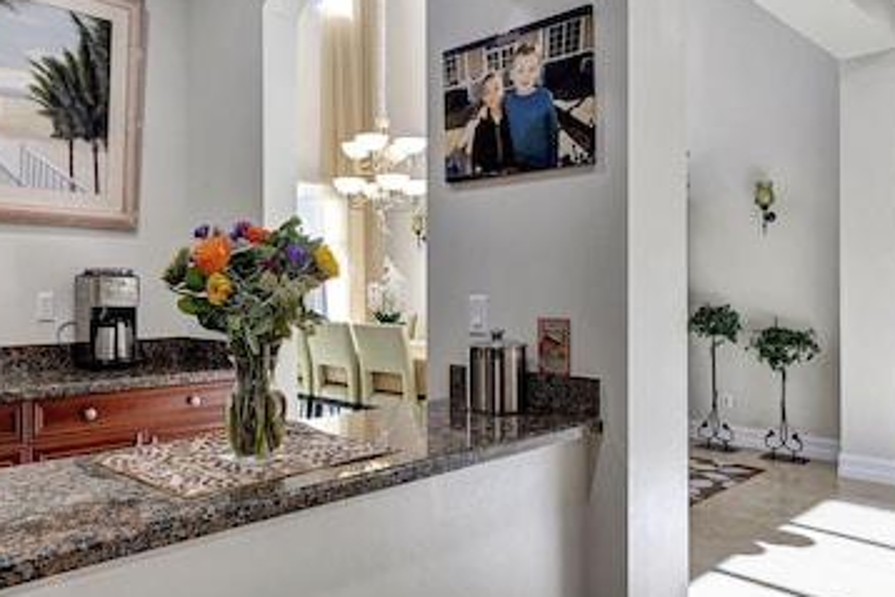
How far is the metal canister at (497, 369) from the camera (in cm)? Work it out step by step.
Opposite edges: (502, 332), (502, 416)
True size ≈ 22.2 cm
Size in the image = 416 − 332 = 84 px
Focal length ≈ 750 px
Distance = focal length × true size / size in the image = 750 × 22.2 / 84 = 198.2 cm
